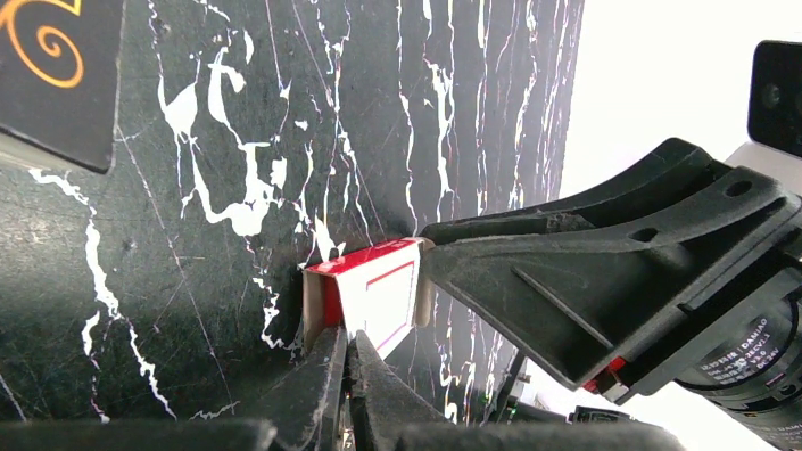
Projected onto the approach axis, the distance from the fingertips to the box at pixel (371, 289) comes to 15 millimeters.
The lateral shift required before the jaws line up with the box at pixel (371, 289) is 8 millimeters right.
